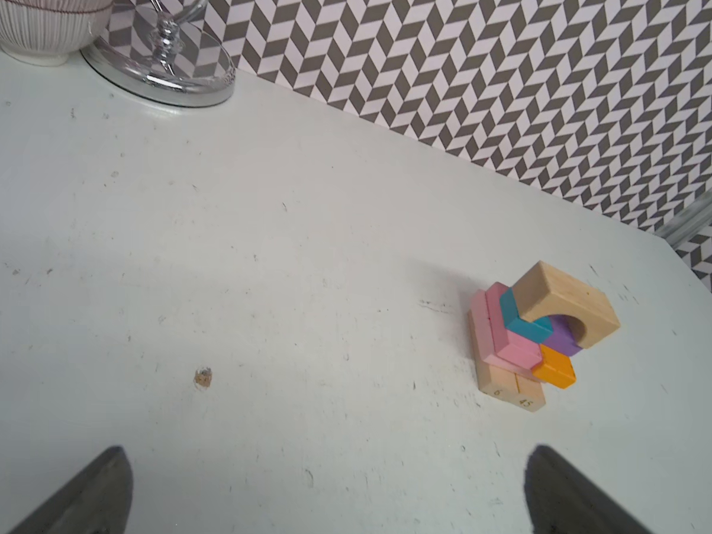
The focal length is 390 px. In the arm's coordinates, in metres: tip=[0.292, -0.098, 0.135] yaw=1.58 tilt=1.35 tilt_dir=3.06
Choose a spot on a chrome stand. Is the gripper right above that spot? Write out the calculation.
Chrome stand: at (155, 54)
Where the gripper would land: below the picture
Error right in the picture ≈ -0.129 m
Error up in the picture ≈ 0.353 m
Picture right, in the arm's axes = (cos(yaw), sin(yaw)) = (cos(1.58), sin(1.58)) = (-0.009, 1.000)
Picture up, in the arm's axes = (-sin(yaw), cos(yaw)) = (-1.000, -0.009)
Move = error right × picture right + error up × picture up = -0.129 × (-0.009, 1.000) + 0.353 × (-1.000, -0.009) = (-0.352, -0.132) m
Goal = tip + move = (0.292, -0.098) + (-0.352, -0.132) = (-0.060, -0.230) m
Length of the move = √((-0.352)² + (-0.132)²) = 0.376 m
Lined up (within 0.02 m)? 0.376 ≥ 0.02, so no
